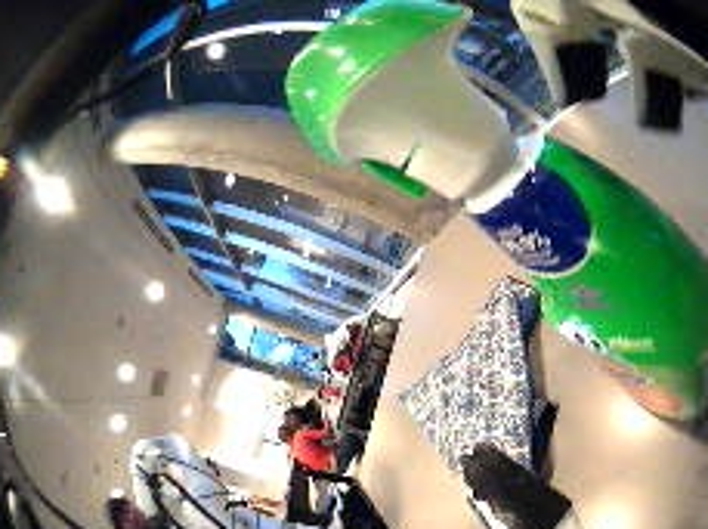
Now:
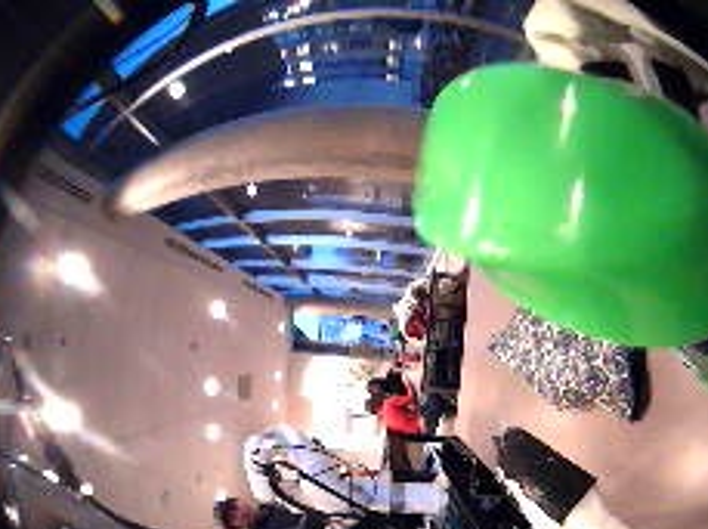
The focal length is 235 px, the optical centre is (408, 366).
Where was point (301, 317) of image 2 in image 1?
[235, 324]
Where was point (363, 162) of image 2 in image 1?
[337, 188]
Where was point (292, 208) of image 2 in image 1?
[260, 212]
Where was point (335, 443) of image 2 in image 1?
[240, 466]
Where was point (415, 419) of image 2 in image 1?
[327, 455]
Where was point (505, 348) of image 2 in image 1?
[415, 400]
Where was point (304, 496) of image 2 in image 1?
[184, 518]
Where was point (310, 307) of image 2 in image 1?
[247, 317]
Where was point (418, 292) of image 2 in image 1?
[353, 328]
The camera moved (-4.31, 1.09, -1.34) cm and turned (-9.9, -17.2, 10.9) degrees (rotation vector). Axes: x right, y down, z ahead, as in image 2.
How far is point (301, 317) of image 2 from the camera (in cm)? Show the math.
Match in image 1: (235, 324)
Lens distortion: too large to triangulate
Estimated depth ≈ 609.0 cm
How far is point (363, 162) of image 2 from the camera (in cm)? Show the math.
Match in image 1: (337, 188)
Lens distortion: too large to triangulate
Estimated depth ≈ 122.4 cm
